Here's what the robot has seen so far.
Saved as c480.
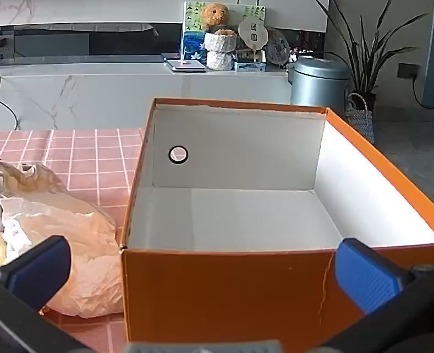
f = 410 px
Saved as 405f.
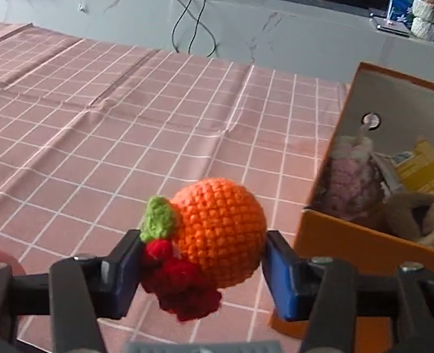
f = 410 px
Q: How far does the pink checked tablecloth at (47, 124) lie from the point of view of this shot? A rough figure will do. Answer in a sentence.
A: From the lens, the pink checked tablecloth at (47, 124) is about 0.5 m away.
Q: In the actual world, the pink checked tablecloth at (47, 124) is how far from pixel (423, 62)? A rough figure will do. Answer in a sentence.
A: The 3D distance between the pink checked tablecloth at (47, 124) and pixel (423, 62) comes to 1.5 m.
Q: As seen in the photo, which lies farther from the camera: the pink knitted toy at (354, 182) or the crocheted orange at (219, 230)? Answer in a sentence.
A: Checking the pink knitted toy at (354, 182) against the crocheted orange at (219, 230), the farther from the camera turns out to be the pink knitted toy.
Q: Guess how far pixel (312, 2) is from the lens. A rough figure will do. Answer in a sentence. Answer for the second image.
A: The depth at pixel (312, 2) is 1.7 m.
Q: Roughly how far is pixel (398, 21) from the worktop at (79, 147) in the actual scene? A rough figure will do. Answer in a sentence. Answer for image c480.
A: Measured in 3D, the distance from pixel (398, 21) to the worktop at (79, 147) is 2.1 m.
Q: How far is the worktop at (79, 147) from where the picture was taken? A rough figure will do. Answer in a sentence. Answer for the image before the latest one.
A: The z-distance from the camera to the worktop at (79, 147) is 0.6 m.
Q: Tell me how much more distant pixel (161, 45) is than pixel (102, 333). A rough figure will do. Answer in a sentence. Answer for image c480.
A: Measured from the camera, pixel (161, 45) sits behind pixel (102, 333) by 1.5 m.
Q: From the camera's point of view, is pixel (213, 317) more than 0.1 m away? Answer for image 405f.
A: Yes.
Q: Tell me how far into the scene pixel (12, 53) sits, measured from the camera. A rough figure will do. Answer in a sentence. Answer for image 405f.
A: The z-distance from the camera to pixel (12, 53) is 0.7 m.
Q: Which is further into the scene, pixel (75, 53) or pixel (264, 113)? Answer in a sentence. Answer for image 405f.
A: Looking at pixel (75, 53) and pixel (264, 113), the one further back is pixel (75, 53).
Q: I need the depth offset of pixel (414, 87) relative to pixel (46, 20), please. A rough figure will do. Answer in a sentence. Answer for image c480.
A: The range offset of pixel (414, 87) beyond pixel (46, 20) is 0.6 m.
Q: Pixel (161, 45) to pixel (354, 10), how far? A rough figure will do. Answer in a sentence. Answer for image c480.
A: The Euclidean distance from pixel (161, 45) to pixel (354, 10) measures 1.0 m.
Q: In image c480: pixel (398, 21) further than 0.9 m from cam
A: Yes.
